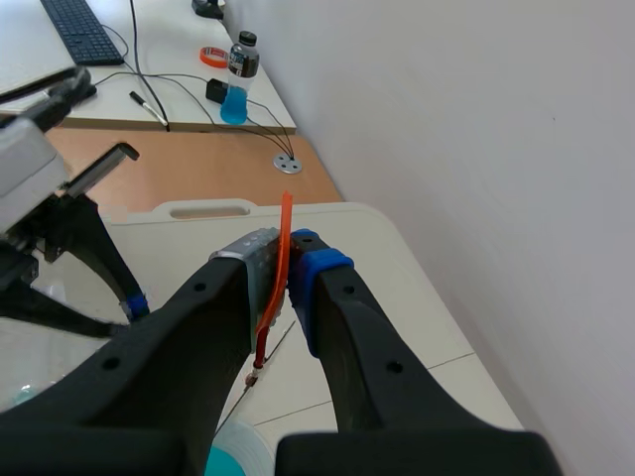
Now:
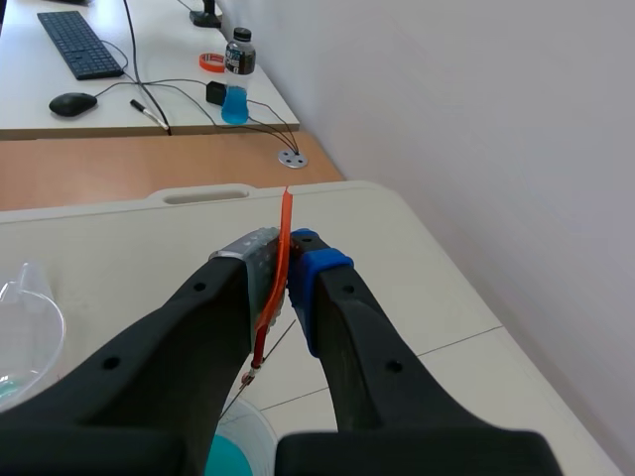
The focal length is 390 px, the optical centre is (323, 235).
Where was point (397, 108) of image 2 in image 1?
[394, 128]
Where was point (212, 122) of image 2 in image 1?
[211, 120]
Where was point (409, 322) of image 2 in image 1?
hidden
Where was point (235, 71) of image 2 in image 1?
[238, 74]
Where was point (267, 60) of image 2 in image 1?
[268, 61]
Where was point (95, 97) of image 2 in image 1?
[95, 86]
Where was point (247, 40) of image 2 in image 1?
[252, 44]
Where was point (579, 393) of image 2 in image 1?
[538, 413]
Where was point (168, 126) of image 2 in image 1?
[167, 122]
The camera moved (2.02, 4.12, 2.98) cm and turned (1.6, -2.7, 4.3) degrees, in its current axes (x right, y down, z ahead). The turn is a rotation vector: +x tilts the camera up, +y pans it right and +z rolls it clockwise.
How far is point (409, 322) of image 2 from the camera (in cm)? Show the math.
Match in image 1: hidden, so can't triangulate
Depth ≈ 40.9 cm
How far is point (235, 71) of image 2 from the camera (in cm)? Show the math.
Match in image 1: (238, 74)
Lens distortion: small
Without the rotation = (238, 74) rotated by (-1.6, 2.7, -4.3) degrees = (247, 94)
Shift in y = 94 - 71 = 23 px
Pixels from centre = 94 - 235 = -141 px
Depth = (focal length · move down - pixels from centre · move ahead) / shift = (390 · 4.12 - (-141) · 2.98) / 23 = (1606.8 - (-420.18)) / 23 = 2026.98 / 23 = 88.1 cm
